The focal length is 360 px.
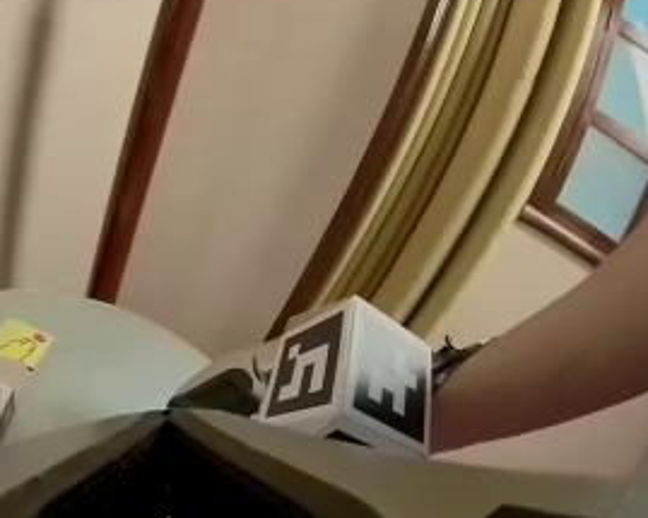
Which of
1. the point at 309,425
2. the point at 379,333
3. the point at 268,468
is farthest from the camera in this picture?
the point at 379,333

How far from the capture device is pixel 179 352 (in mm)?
466

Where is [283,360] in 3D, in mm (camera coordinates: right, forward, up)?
(-22, 222, -62)

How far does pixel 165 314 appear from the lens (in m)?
0.959

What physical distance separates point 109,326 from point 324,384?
0.373m

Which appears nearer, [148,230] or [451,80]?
[451,80]

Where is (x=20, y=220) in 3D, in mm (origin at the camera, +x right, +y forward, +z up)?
(-666, 613, 81)

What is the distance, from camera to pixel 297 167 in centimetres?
79.6

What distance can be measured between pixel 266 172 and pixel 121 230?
0.369 metres

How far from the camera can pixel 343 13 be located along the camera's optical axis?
0.697 m

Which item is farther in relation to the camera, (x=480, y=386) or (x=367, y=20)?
(x=367, y=20)

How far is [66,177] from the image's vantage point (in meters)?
0.693

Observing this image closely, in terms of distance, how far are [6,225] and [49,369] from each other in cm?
51.0

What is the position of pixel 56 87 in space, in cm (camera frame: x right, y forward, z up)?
(-51.1, 54.3, 35.7)

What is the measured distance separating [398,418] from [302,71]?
28.93 inches

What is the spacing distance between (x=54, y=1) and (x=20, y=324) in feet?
1.936

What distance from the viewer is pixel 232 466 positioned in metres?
0.074

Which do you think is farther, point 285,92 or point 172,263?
point 172,263

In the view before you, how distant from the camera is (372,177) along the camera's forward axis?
0.766 metres

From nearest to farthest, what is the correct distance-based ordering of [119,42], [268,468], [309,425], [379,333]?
1. [268,468]
2. [309,425]
3. [379,333]
4. [119,42]

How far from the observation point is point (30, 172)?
57.7 centimetres

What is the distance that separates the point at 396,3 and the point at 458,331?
2.778 ft

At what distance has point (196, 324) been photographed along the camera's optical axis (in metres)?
0.944
